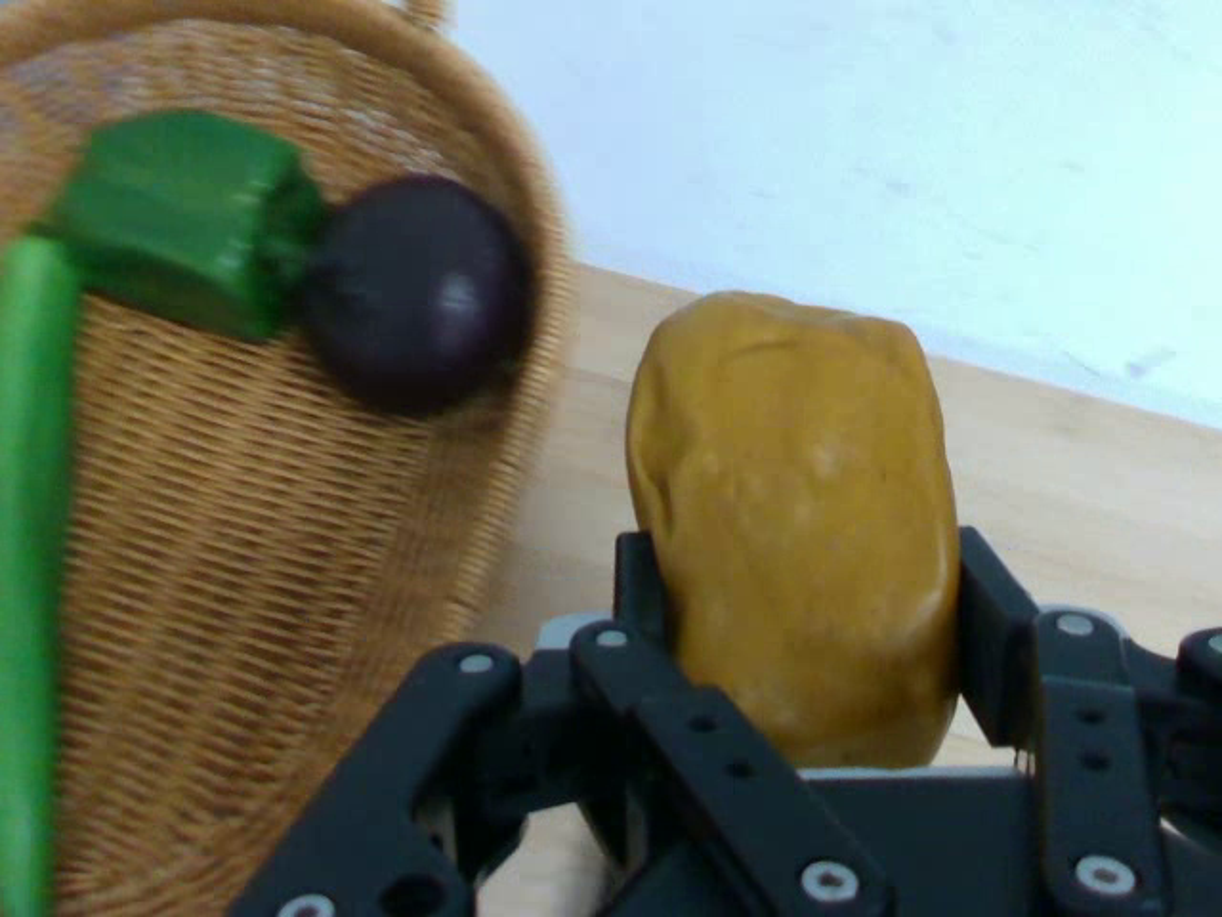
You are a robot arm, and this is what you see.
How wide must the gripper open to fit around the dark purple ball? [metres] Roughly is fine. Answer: The dark purple ball: about 0.08 meters.
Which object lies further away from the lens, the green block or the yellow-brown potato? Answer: The green block is deeper.
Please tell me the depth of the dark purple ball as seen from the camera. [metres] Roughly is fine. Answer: Maybe 0.37 meters.
